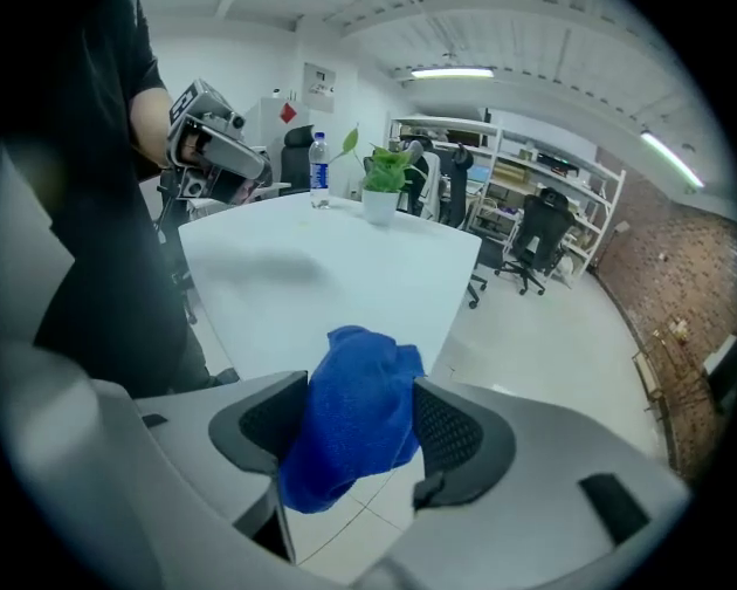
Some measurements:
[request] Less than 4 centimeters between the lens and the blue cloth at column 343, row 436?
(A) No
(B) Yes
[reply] (A) No
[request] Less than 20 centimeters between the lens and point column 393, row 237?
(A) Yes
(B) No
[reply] (B) No
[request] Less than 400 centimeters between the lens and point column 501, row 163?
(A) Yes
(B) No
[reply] (A) Yes
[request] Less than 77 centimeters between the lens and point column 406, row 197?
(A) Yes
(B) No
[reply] (B) No
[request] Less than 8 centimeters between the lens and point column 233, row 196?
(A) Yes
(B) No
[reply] (B) No
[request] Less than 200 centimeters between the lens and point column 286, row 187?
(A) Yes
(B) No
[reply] (A) Yes
